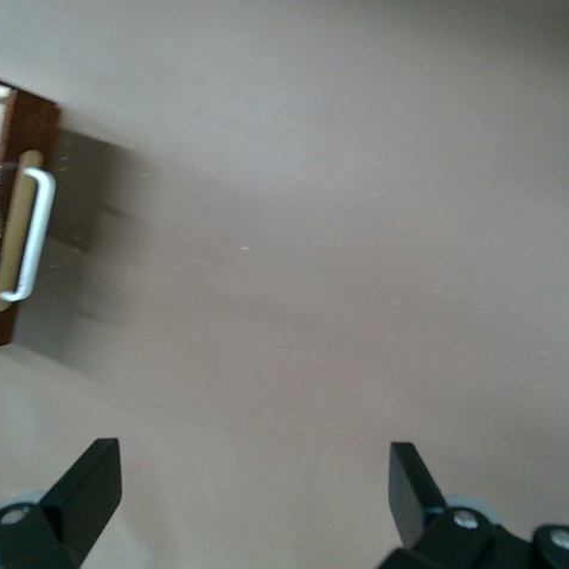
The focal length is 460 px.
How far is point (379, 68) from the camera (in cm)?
58.3
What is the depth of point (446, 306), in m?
0.59
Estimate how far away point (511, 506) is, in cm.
60.1
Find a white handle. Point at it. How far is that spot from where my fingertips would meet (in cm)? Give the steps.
Where the fingertips would meet: pixel (259, 453), depth ≈ 16.4 cm
White handle: pixel (45, 183), depth ≈ 55.0 cm
Ahead = object depth − fingertip depth = 55.0 − 16.4 = 38.6 cm
Right of the fingertips ≈ -28.4 cm
Down from the fingertips ≈ -18.4 cm
Total distance = √(ahead² + right² + down²) = √(38.6² + (-28.4)² + (-18.4)²) = 51.3 cm
